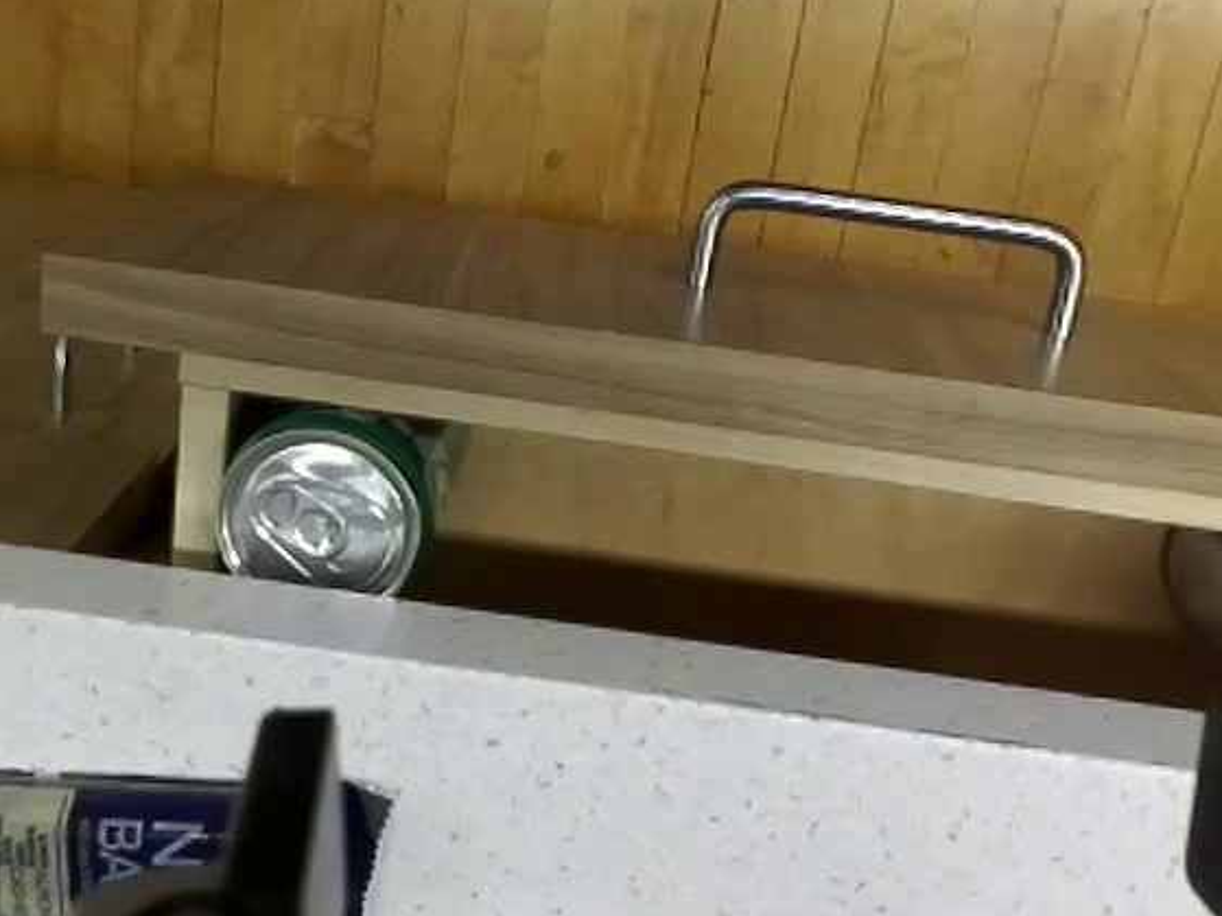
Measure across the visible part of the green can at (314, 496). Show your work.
Physical span ≈ 5.6 cm
Endpoints: (221, 483), (435, 513)
Apparent span = √((435 - 221)² + (513 - 483)²) = 216 px
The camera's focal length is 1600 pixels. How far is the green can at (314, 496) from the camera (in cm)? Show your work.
Distance = focal length × physical span / apparent span = 1600 × 5.6 / 216 = 41.5 cm
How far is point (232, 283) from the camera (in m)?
0.387
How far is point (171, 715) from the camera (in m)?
0.377
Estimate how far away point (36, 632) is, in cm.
37.2
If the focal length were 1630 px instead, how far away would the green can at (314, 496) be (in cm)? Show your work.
Distance = focal length × physical span / apparent span = 1630 × 5.6 / 216 = 42.3 cm
